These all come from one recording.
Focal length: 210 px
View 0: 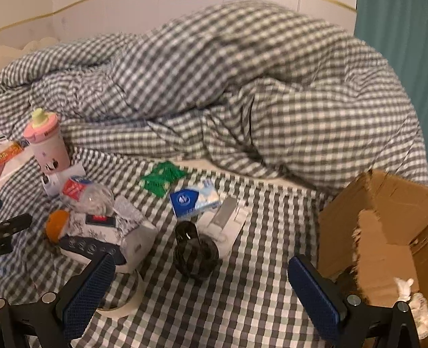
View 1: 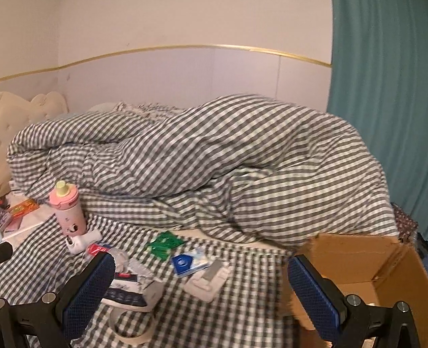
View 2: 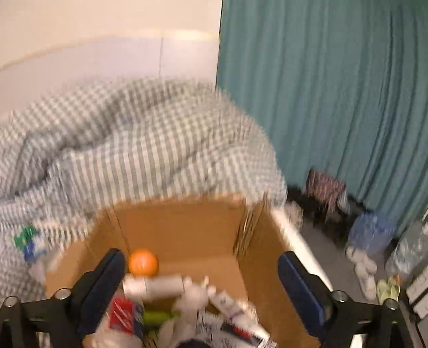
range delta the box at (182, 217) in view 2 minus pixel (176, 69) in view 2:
-77.8 centimeters
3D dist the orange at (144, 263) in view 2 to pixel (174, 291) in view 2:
7.2 centimeters
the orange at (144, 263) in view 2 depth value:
31.7 centimeters
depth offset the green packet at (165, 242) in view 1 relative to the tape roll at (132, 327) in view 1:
19.3 centimeters
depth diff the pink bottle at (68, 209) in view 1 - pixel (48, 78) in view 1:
-76.1 centimeters
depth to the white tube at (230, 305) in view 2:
27.4 centimeters
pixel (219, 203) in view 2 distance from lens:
32.3 centimeters
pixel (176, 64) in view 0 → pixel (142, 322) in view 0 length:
37.4 centimeters
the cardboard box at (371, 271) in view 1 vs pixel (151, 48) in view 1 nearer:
the cardboard box at (371, 271) in view 1
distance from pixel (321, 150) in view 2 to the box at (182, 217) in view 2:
166.1 centimeters
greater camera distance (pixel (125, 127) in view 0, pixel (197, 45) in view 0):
pixel (125, 127) in view 0
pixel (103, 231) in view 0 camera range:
22.6 centimeters
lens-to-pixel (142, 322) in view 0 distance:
19.0 centimeters
